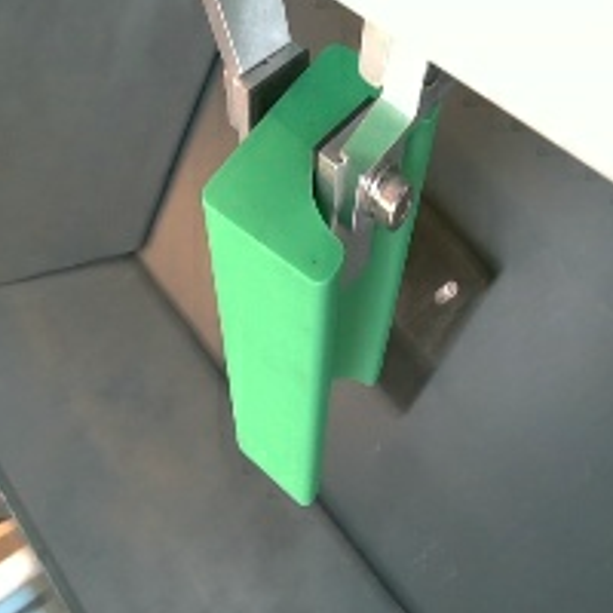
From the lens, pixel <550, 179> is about 34.7 centimetres away.
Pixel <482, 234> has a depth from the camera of 36.9 centimetres.
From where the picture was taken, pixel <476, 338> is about 37.9 centimetres away.
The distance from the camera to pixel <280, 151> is 12.0 centimetres.
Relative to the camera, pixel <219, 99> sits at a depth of 45.3 centimetres.
